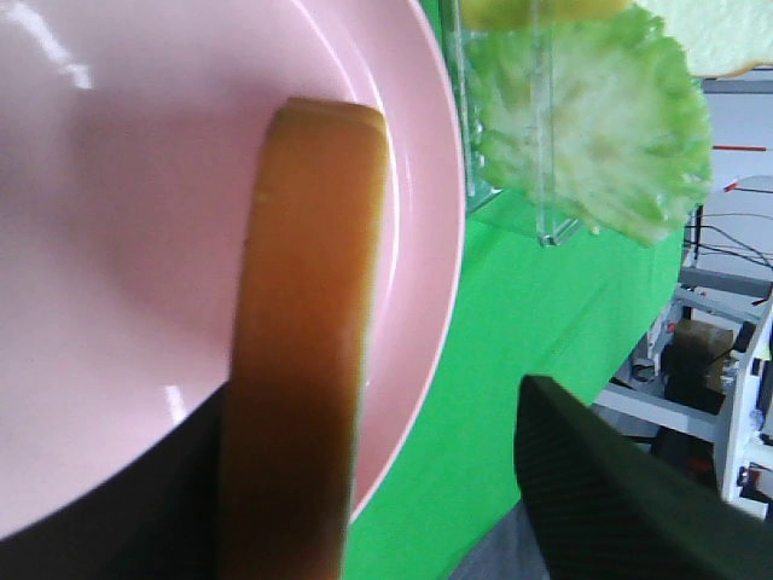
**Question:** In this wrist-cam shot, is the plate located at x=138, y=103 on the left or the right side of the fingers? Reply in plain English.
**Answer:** With respect to the fingers, the plate located at x=138, y=103 is located on the left.

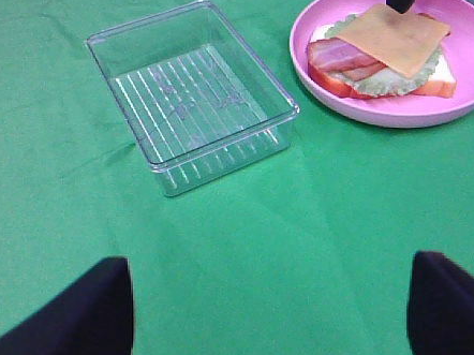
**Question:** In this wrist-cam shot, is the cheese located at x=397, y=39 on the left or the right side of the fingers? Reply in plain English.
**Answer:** With respect to the fingers, the cheese located at x=397, y=39 is located on the right.

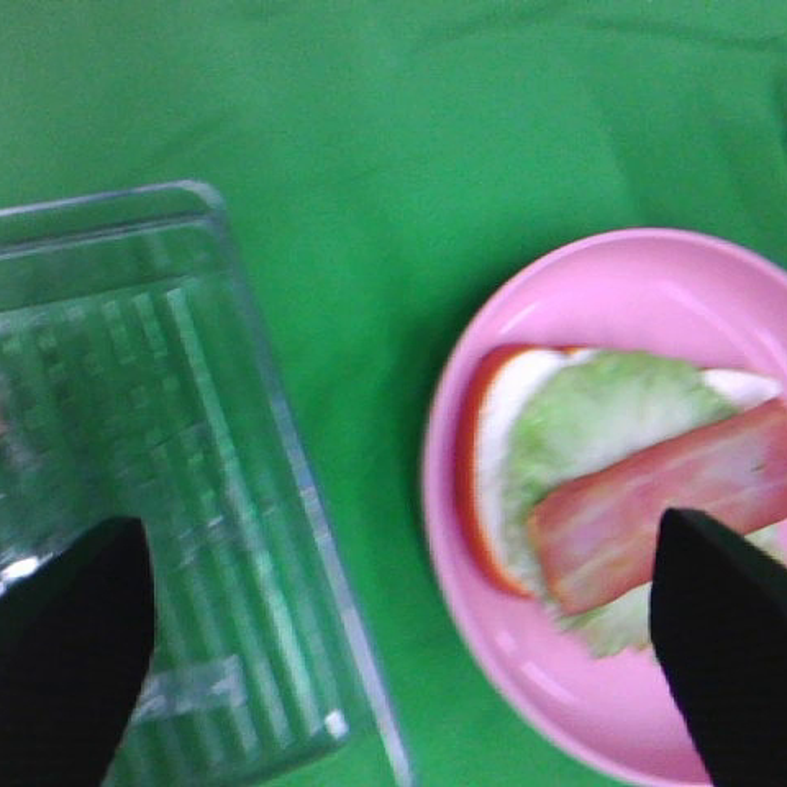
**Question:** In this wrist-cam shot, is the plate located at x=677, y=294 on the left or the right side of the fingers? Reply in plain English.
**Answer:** With respect to the fingers, the plate located at x=677, y=294 is located on the right.

